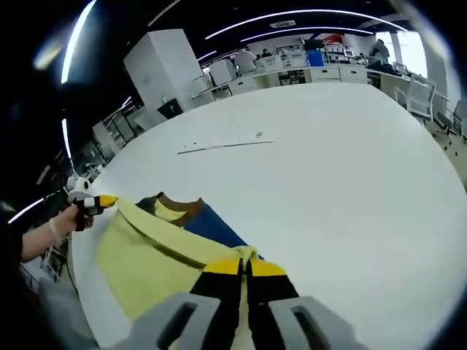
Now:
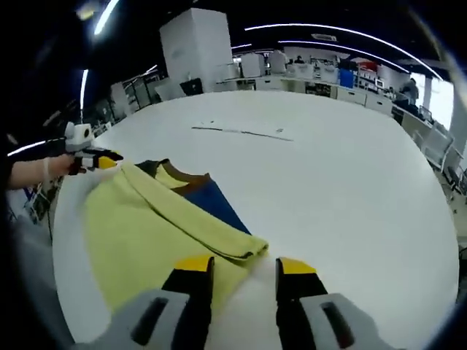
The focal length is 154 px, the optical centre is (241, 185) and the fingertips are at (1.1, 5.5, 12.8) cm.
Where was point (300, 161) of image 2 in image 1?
[287, 159]
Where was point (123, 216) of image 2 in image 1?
[134, 257]
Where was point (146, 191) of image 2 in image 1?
[148, 229]
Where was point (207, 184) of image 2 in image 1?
[202, 209]
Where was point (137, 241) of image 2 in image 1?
[153, 277]
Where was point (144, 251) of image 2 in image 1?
[163, 284]
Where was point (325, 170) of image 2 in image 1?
[313, 160]
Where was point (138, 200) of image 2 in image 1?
[142, 239]
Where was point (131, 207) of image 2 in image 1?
[138, 247]
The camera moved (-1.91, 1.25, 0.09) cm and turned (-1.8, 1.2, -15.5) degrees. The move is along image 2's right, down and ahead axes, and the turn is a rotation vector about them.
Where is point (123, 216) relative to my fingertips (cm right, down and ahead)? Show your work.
Same point in image 1: (134, 257)
Lens distortion: too large to triangulate
Depth ~ 18.3 cm
Right of the camera ~ -18.2 cm
Down from the camera ~ 4.7 cm
From the fingertips = (right, down, depth) - fingertips = (-18.2, 4.7, 18.3) - (1.1, 5.5, 12.8) = (-19.3, -0.8, 5.5) cm
Is that point where the fingertips would close? no
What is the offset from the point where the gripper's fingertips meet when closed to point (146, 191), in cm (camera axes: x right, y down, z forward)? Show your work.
Same point in image 1: (148, 229)
Lens distortion: too large to triangulate
Depth ~ 21.5 cm
Right of the camera ~ -15.5 cm
Down from the camera ~ 0.9 cm
From the fingertips = (right, down, depth) - fingertips = (-15.5, 0.9, 21.5) - (1.1, 5.5, 12.8) = (-16.6, -4.6, 8.7) cm
Is that point where the fingertips would close? no
